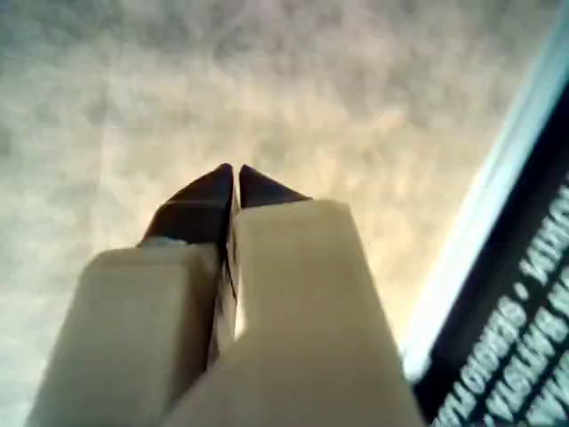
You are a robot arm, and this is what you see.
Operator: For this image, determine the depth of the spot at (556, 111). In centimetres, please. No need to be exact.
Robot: It's 48 centimeters away.
